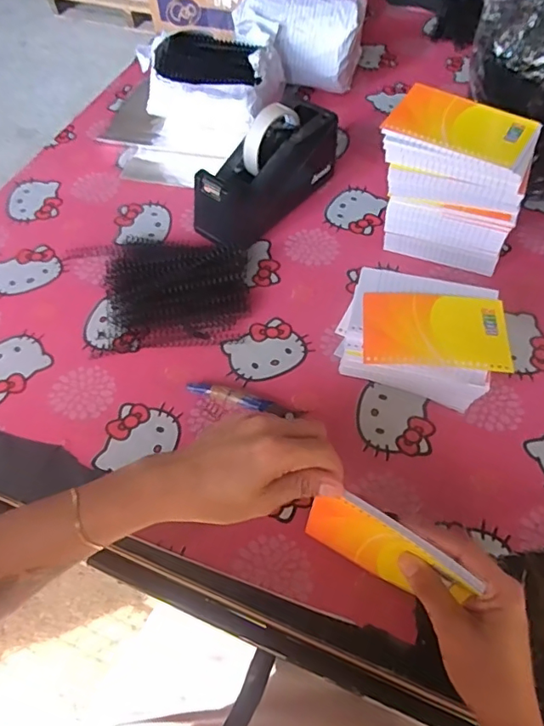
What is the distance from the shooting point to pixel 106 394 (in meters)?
0.54

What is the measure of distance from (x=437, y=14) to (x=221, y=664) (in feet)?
3.62

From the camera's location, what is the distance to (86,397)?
534 millimetres

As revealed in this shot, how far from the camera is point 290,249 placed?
64.5 centimetres

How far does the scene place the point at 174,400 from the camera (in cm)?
52.8

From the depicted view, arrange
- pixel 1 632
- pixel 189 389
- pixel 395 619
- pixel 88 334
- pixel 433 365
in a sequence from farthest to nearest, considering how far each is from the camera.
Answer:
pixel 1 632 → pixel 88 334 → pixel 189 389 → pixel 433 365 → pixel 395 619

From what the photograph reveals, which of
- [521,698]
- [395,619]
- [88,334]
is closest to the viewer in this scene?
[521,698]

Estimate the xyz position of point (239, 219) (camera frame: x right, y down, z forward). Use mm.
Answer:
(-39, -170, 613)

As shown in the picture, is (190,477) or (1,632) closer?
(190,477)

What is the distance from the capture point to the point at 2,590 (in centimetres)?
34.7

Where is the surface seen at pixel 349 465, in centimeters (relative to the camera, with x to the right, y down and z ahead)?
(7.3, 9.6, 48.5)

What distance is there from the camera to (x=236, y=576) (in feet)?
1.44

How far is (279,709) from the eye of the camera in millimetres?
525

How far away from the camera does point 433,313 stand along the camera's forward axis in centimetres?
48.3

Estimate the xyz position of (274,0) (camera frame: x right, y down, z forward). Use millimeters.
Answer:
(3, -531, 757)

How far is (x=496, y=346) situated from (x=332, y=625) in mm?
278

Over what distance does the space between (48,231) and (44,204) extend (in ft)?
0.17

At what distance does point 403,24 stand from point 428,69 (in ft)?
0.57

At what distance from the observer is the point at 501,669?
13.01 inches

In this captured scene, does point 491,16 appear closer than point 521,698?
No

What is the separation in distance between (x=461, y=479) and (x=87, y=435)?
36.0 centimetres

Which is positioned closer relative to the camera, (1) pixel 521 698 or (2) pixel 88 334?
(1) pixel 521 698

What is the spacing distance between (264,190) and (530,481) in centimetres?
41.8
